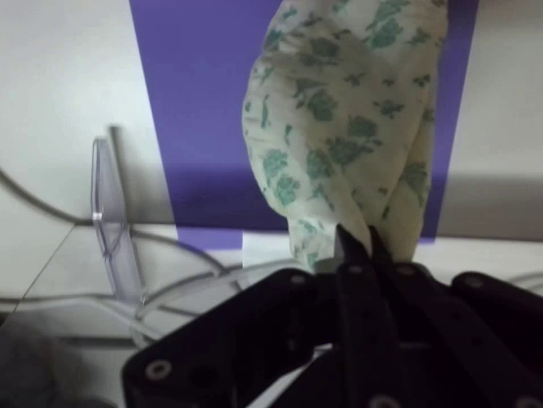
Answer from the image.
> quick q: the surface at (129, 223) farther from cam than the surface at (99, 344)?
no
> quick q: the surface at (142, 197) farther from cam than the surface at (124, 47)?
yes
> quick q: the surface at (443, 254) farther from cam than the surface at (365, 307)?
yes
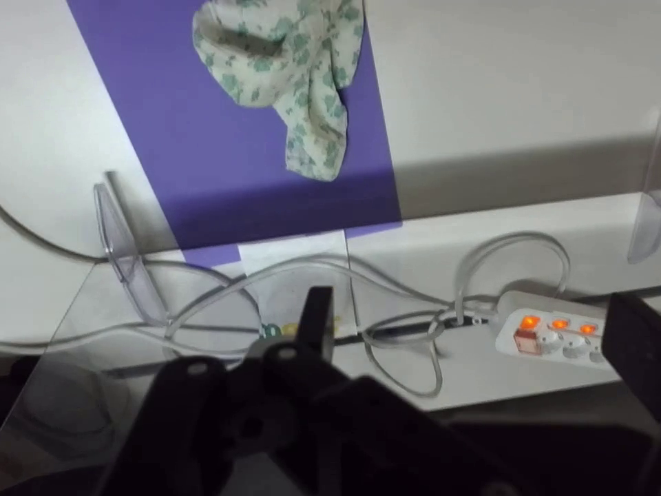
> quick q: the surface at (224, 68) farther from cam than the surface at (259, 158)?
no
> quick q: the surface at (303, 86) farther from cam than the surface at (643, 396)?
yes
